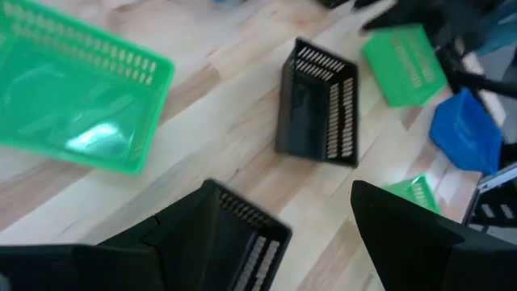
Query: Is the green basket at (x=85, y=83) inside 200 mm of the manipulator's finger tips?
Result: No
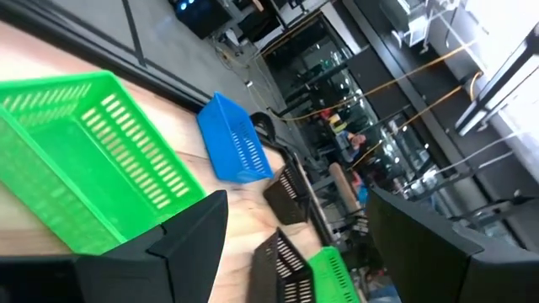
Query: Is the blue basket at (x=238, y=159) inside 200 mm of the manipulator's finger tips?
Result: No
